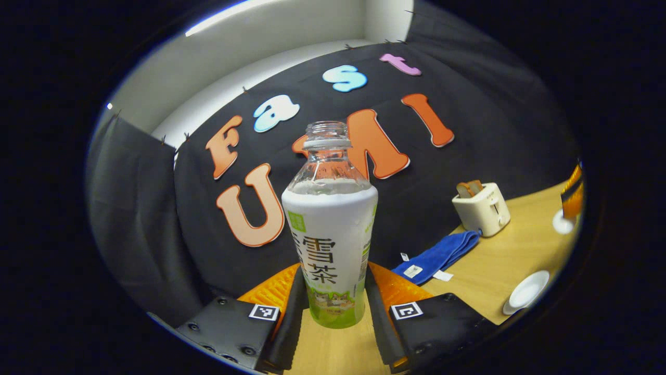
### What's the 3D distance the surface at (439, 186) to the surface at (299, 76)?
~0.887 meters

### does the surface at (439, 186) sit further than 0.2 meters away from the lens
Answer yes or no.
Yes

### In this image, is the surface at (418, 269) over 0.2 meters away from the camera? Answer yes or no.
Yes

### The surface at (384, 278) is how far from the surface at (268, 201)?
~0.516 meters

### Which has the larger depth value, the surface at (308, 189) or the surface at (268, 201)?
The surface at (268, 201)

### Depth estimate for the surface at (384, 278), please.
~0.103 meters

### How far is the surface at (299, 76) beyond the surface at (420, 119) as seen from the camera?
~0.125 meters

